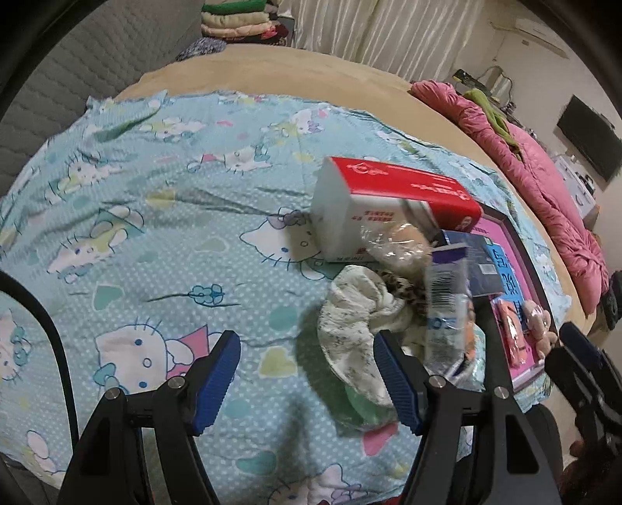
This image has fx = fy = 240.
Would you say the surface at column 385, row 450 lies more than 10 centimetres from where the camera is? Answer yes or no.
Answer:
Yes.
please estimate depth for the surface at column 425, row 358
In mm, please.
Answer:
139 millimetres.
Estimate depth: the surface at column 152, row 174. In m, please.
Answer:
0.225 metres.
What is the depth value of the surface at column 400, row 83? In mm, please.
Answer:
1050 millimetres.
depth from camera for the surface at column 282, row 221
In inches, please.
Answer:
9.9 inches.
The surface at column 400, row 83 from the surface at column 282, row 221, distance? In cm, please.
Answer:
149.1 centimetres.
